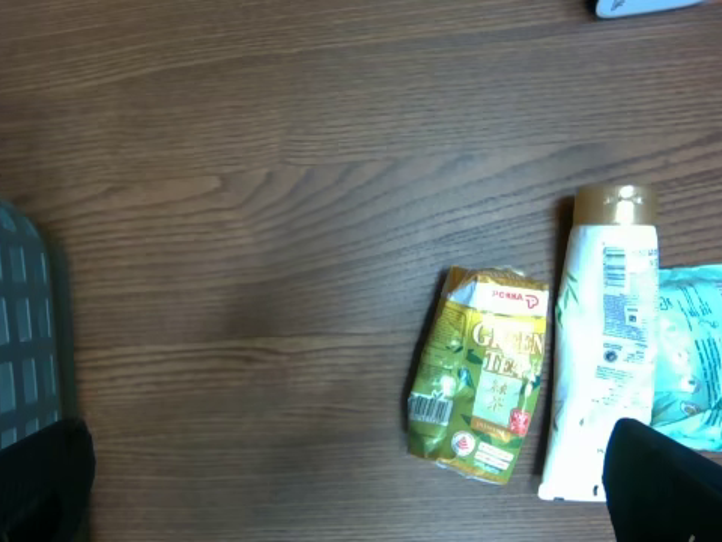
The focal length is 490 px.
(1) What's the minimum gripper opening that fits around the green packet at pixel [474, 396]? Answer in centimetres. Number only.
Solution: 7.3
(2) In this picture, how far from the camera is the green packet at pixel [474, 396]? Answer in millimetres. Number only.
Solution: 311
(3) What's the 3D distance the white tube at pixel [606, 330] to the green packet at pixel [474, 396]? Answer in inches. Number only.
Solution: 3.7
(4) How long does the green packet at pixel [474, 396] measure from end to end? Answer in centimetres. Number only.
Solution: 13.0
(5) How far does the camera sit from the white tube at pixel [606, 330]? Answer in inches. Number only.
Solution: 12.1
